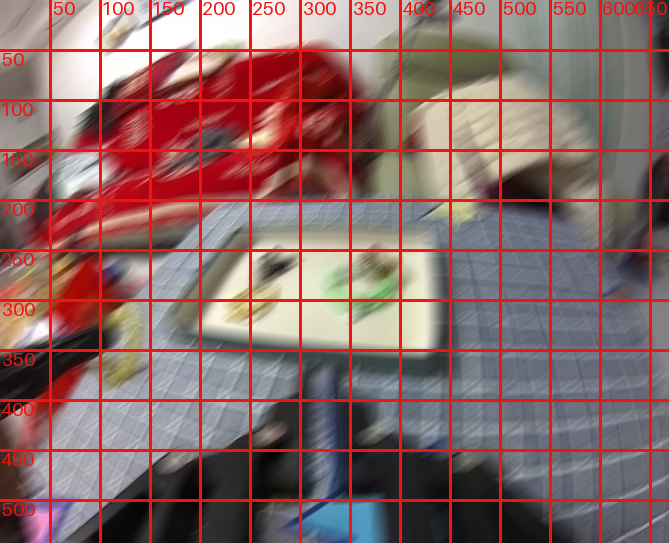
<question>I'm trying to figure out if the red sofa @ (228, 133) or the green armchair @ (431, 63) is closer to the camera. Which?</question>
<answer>green armchair</answer>
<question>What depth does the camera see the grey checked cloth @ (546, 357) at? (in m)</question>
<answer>0.25</answer>
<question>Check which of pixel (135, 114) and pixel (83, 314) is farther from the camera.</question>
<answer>pixel (135, 114)</answer>
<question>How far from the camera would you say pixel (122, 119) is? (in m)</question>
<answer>1.61</answer>
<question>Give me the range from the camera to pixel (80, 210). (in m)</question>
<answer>1.42</answer>
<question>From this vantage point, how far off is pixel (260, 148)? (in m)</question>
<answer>1.31</answer>
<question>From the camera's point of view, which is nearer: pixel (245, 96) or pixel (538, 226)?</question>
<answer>pixel (538, 226)</answer>
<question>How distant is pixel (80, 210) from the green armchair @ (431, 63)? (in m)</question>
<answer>2.17</answer>
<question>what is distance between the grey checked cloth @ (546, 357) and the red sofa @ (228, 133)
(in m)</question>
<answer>1.62</answer>
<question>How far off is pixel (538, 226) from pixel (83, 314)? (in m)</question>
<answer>0.93</answer>
